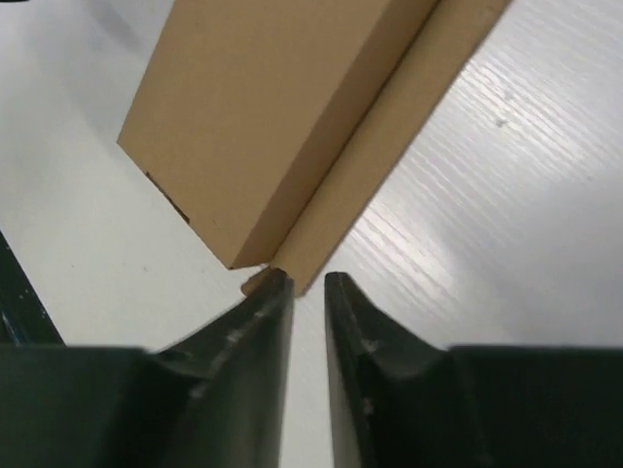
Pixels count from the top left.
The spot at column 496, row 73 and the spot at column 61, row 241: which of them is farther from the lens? The spot at column 61, row 241
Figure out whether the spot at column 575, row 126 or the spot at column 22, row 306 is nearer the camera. The spot at column 575, row 126
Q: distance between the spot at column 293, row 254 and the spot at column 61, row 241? 0.253 m
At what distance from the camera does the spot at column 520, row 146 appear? 0.195 m
